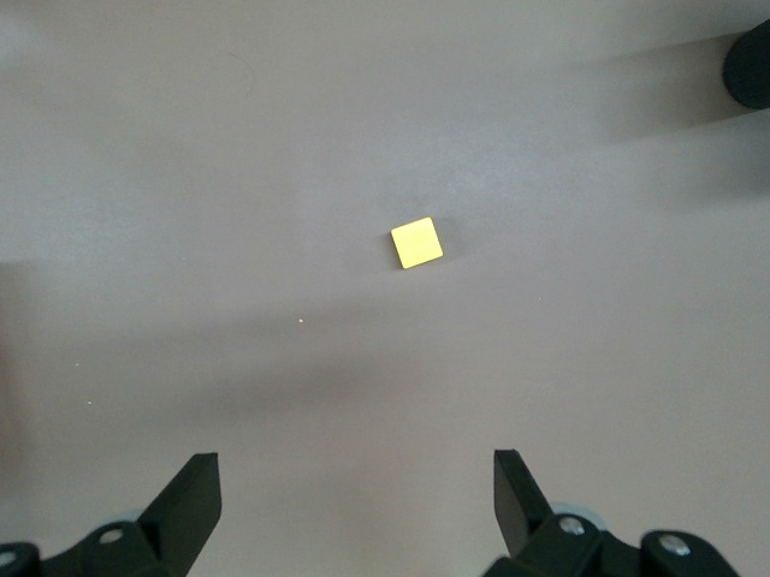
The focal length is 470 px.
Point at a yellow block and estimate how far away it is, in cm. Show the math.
Pixel: (415, 239)
Edges: (410, 222), (424, 262)
Apparent size = sqrt((424 - 410)^2 + (262 - 222)^2) = 42 px
Actual size ≈ 5.0 cm
Depth = focal length * actual size / apparent size = 470 * 5.0 / 42 = 56.0 cm
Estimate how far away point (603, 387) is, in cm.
61.2
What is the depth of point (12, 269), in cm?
61.1
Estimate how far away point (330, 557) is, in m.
0.654
